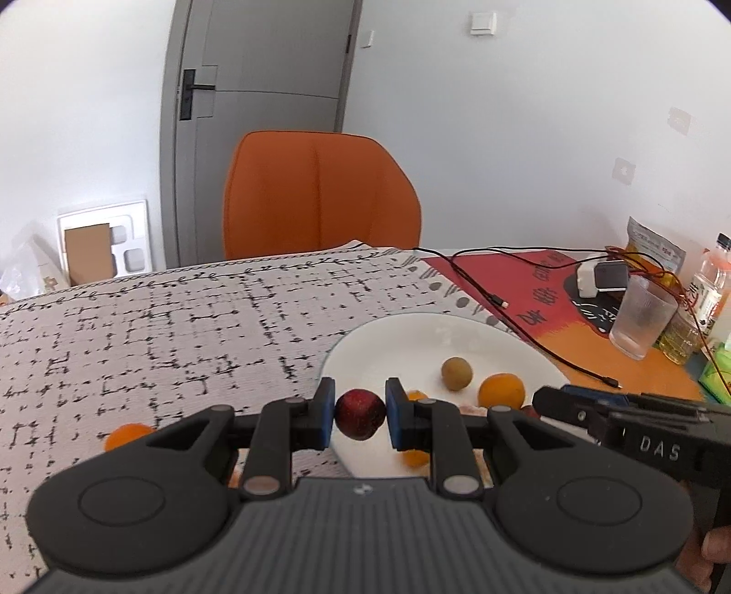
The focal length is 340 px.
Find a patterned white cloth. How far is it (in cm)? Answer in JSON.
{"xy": [182, 328], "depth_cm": 28.5}
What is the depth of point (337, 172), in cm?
73.6
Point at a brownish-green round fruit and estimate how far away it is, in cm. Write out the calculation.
Pixel: (456, 373)
Edges: (442, 382), (469, 364)
Size in pixels = sqrt((469 - 442)**2 + (382 - 364)**2) = 32 px
Actual size ~ 2.6 cm
Depth = focal length * actual size / size in pixels = 340 * 2.6 / 32 = 27.6 cm
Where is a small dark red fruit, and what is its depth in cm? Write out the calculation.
Pixel: (359, 413)
Edges: (340, 397), (377, 429)
Size in pixels = sqrt((377 - 340)**2 + (429 - 397)**2) = 49 px
Actual size ~ 1.9 cm
Depth = focal length * actual size / size in pixels = 340 * 1.9 / 49 = 13.2 cm
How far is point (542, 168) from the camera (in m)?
0.753
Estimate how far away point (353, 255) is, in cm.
48.2
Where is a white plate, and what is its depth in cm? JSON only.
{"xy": [411, 325], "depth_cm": 29.3}
